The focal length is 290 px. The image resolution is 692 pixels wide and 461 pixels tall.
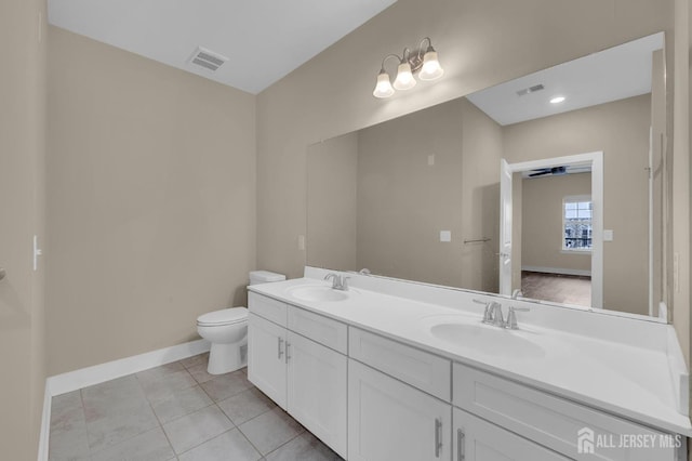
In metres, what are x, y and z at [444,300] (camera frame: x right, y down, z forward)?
(0.55, 0.39, 1.62)

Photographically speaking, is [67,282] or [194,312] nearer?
[67,282]

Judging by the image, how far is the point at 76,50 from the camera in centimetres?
224

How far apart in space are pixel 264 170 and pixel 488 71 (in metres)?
2.31

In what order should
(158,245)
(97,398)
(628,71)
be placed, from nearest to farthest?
(628,71) < (97,398) < (158,245)

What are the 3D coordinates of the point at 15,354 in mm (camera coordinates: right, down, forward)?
(-1081, 405, 960)

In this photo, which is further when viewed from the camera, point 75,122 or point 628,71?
point 75,122

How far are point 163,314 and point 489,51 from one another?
3.14m

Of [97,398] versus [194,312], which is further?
[194,312]

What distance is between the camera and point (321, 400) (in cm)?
153

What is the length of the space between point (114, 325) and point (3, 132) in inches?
80.5

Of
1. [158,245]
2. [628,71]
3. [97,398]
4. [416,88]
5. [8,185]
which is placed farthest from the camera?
[158,245]

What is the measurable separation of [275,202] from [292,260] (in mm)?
644

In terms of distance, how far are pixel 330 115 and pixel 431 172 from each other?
3.50 feet

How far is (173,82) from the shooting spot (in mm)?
2701

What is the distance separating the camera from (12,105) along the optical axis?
959 millimetres

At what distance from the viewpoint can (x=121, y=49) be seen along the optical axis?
2426 millimetres

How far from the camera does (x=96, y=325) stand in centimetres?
235

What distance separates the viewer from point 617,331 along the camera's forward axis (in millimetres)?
1115

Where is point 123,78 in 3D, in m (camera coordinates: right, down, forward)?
(-1.85, -1.27, 2.44)

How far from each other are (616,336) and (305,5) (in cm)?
245

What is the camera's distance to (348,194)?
2.31 metres

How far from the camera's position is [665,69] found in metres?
1.05
